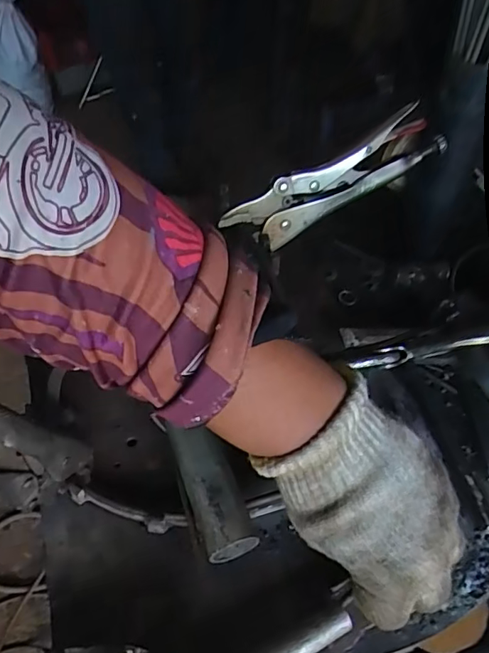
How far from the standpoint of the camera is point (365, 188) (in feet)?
1.32

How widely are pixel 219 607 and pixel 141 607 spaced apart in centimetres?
4.9

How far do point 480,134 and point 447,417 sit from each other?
9.27 inches

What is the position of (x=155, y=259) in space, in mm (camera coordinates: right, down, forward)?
(-34, -26, 197)

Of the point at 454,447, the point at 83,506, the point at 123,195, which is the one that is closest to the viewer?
the point at 123,195

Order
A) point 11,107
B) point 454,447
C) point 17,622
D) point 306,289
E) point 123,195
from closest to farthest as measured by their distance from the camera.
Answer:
point 11,107, point 123,195, point 454,447, point 306,289, point 17,622

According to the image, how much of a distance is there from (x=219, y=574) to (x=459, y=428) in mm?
230

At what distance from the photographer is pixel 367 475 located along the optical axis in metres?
0.26

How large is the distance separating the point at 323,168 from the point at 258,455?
0.735ft

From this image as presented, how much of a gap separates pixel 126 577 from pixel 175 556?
1.28 inches

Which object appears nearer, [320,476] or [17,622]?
[320,476]

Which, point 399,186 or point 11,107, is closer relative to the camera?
point 11,107

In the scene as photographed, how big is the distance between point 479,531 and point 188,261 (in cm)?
29.0

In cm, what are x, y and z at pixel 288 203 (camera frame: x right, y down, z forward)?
(3.3, -9.2, 39.0)

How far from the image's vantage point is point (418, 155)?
40.8cm

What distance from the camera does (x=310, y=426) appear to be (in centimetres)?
24.8

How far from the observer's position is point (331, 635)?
304 millimetres

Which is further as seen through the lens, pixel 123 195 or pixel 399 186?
pixel 399 186

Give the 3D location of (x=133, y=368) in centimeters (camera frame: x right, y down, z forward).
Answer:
(-4.6, 1.7, 21.4)

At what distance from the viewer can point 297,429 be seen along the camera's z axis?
9.65 inches

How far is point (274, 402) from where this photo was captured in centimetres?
23.5

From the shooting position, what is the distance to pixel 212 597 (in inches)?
12.88

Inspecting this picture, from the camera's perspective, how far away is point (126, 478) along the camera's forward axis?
1.232 feet
